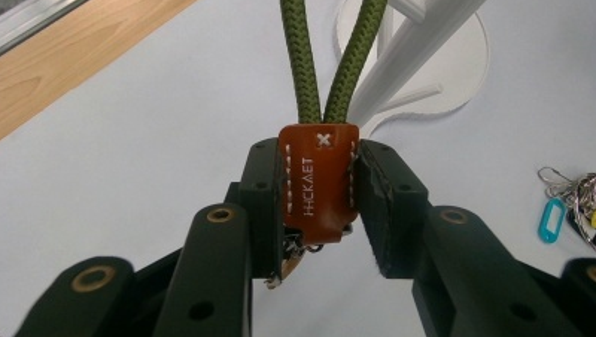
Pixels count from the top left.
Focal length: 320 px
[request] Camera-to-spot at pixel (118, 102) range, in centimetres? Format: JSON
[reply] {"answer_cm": 29.4}
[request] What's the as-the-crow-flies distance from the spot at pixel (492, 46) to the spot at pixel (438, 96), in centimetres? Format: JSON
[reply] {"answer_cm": 10.6}
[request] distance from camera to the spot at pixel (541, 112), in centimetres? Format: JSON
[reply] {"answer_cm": 35.4}
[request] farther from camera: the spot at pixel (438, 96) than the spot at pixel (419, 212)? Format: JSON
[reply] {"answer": true}
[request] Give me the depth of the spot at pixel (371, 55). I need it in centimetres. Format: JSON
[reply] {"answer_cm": 32.4}
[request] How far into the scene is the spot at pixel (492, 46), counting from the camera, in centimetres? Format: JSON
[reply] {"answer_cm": 36.1}
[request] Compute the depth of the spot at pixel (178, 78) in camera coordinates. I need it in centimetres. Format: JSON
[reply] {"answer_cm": 30.5}
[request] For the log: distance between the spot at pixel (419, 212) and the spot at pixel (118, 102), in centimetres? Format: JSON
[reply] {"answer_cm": 29.8}
